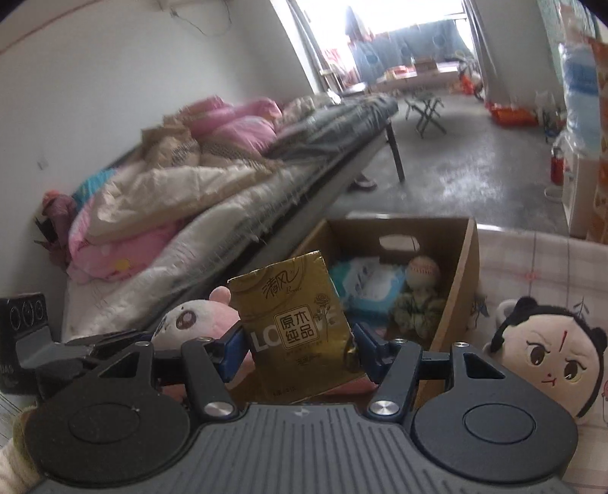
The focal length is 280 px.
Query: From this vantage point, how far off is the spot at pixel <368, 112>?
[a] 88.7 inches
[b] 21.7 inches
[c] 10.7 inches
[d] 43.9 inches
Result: [d] 43.9 inches
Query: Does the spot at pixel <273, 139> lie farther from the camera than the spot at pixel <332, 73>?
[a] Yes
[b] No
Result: [b] No
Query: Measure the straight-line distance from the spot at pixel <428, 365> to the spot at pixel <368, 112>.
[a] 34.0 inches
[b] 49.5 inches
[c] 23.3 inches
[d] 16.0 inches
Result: [b] 49.5 inches
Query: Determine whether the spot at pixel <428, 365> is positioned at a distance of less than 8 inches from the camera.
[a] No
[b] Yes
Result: [b] Yes
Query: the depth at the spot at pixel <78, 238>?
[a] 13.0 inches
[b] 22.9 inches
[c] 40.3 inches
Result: [c] 40.3 inches
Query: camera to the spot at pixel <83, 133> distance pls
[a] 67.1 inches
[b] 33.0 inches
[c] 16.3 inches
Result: [a] 67.1 inches
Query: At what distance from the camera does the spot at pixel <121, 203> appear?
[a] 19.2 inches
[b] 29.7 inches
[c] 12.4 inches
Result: [b] 29.7 inches
